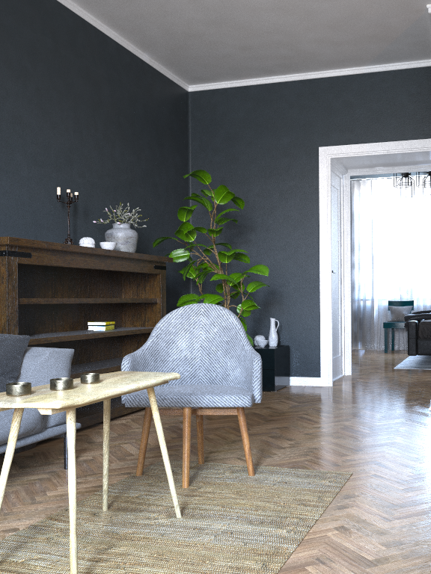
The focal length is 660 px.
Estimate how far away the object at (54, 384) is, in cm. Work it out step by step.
Edges: (5, 390), (99, 378)
Real size ≈ 30.3 cm
Apparent size = √((99 − 5)² + (390 − 378)²) = 95 px
Distance = focal length × real size / apparent size = 660 × 30.3 / 95 = 210.5 cm
